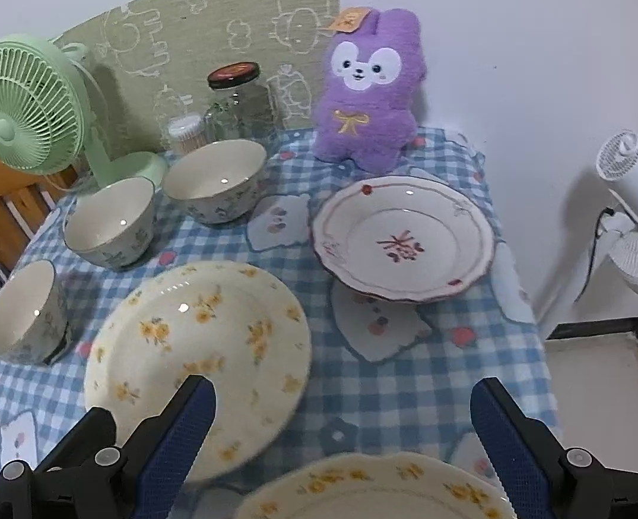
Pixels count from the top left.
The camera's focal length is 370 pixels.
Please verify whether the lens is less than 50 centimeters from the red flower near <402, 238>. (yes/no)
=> Yes
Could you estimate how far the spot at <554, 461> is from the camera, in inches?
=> About 2.4 inches
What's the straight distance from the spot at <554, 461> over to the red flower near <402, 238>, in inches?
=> About 12.8 inches
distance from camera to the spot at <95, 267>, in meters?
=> About 0.419 meters
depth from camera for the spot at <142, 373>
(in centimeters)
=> About 29.4 centimeters
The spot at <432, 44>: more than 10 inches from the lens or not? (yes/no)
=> Yes
